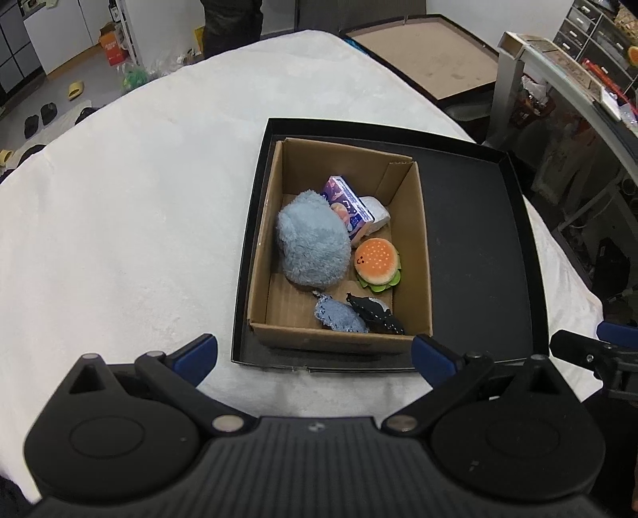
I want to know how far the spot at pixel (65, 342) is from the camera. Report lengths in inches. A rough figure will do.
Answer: 11 inches.
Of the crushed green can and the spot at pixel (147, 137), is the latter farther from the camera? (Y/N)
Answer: This photo doesn't show any crushed green can.
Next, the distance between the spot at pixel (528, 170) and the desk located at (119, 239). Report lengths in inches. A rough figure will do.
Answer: 41 inches.
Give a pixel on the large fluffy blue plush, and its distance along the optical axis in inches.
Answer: (312, 240), 11 inches
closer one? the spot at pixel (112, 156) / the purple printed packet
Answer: The purple printed packet.
